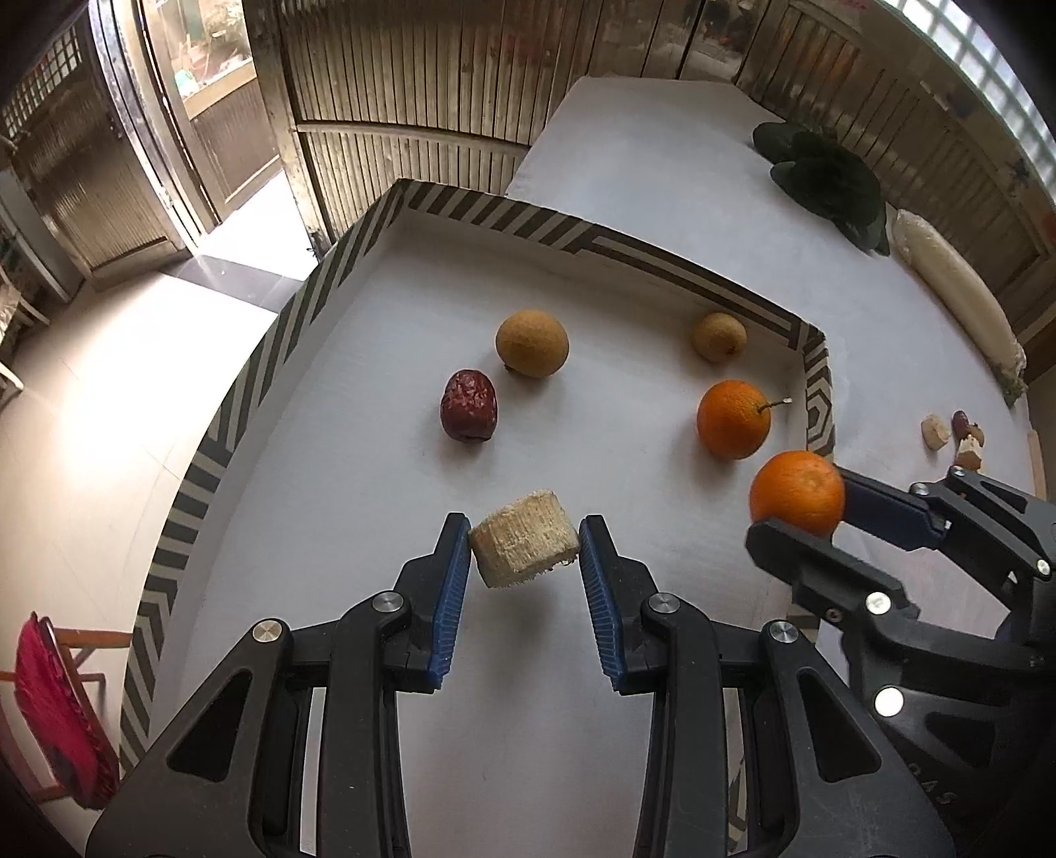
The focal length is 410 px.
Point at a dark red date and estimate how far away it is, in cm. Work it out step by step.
Location: (467, 406)
Edge pixels: (468, 369), (468, 441)
Size in pixels = 441 - 369 = 72 px
Actual size ~ 2.6 cm
Depth = focal length * actual size / size in pixels = 410 * 2.6 / 72 = 14.8 cm
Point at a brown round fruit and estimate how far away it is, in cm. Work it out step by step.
Location: (529, 340)
Edge pixels: (499, 328), (566, 357)
Size in pixels = sqrt((566 - 499)**2 + (357 - 328)**2) = 73 px
Actual size ~ 2.8 cm
Depth = focal length * actual size / size in pixels = 410 * 2.8 / 73 = 15.7 cm
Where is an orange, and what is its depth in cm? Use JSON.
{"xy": [797, 487], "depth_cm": 10.1}
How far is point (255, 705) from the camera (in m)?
0.05
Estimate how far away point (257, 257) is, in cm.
116.9
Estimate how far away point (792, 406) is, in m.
0.17
